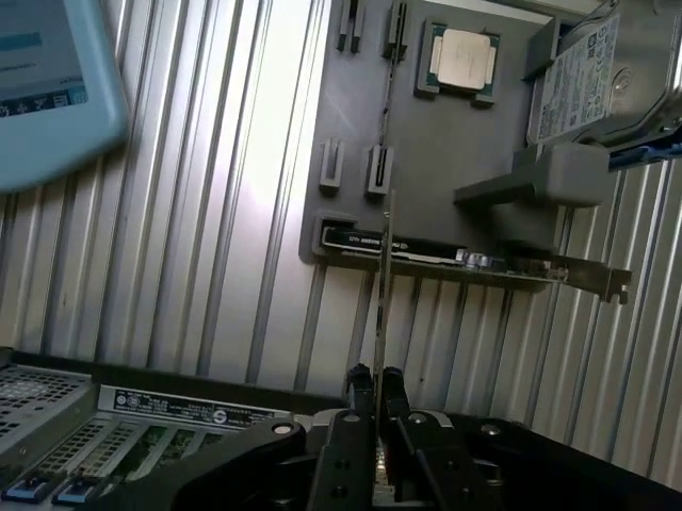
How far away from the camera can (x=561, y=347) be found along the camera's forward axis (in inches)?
14.09

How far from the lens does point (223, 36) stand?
32.2 cm

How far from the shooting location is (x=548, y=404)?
1.176 feet

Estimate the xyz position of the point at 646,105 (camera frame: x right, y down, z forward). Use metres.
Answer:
(0.153, -0.077, 0.208)

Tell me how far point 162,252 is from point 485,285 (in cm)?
26.2

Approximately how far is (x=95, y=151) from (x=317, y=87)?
16.8cm

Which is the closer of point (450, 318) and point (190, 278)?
point (190, 278)

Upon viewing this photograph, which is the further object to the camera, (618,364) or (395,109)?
(618,364)

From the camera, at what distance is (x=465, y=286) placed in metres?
0.35

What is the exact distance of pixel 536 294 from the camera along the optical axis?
355 millimetres

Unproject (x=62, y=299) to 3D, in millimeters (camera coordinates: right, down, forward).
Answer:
(-212, 30, 316)

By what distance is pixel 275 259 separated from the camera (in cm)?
33.3

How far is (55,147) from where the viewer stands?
27.8 centimetres

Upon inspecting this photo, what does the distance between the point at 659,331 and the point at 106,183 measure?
479 mm

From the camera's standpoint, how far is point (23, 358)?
313 mm

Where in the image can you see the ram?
[383, 289]

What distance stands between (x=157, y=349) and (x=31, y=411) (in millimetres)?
89

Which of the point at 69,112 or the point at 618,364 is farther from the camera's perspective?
the point at 618,364
